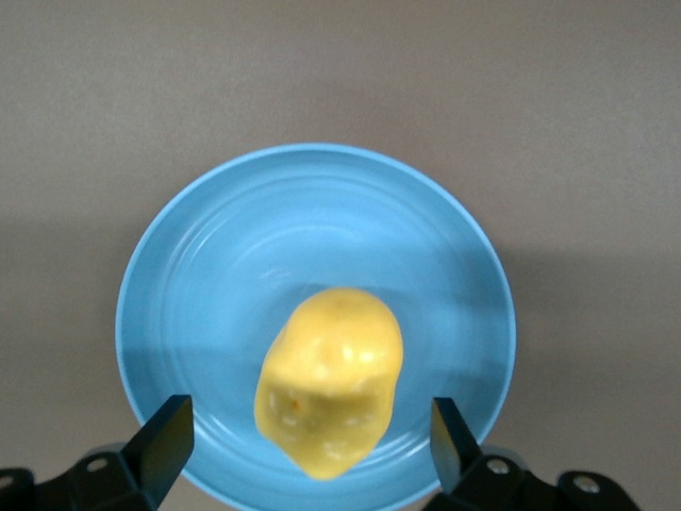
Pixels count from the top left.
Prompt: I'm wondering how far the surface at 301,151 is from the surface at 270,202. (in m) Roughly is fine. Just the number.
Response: 0.03

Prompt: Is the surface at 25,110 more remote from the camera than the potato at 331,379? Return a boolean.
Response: true

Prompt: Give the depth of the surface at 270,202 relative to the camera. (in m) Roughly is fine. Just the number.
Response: 0.21

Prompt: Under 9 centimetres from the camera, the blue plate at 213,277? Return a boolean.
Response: false

